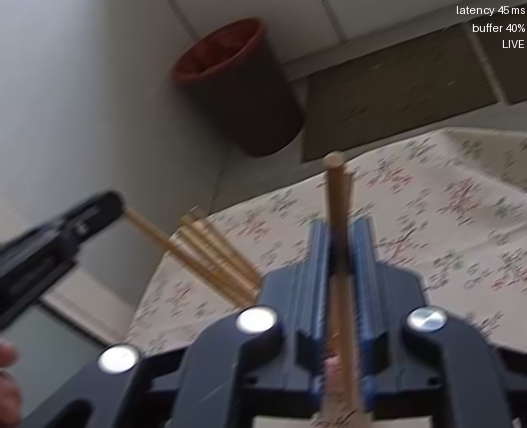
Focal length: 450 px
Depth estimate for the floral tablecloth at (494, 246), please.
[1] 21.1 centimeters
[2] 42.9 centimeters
2
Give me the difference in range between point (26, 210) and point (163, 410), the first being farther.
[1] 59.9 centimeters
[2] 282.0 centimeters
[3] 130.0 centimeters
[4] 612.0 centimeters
1
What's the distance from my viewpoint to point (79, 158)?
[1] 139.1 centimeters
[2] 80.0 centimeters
2
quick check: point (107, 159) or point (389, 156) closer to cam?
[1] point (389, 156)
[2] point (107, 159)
1
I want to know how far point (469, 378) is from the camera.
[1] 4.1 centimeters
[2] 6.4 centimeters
2
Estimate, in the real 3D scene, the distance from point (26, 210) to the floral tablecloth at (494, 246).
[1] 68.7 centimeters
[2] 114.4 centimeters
1
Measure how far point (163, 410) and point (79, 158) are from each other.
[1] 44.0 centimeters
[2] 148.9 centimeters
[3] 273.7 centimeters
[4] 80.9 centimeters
4
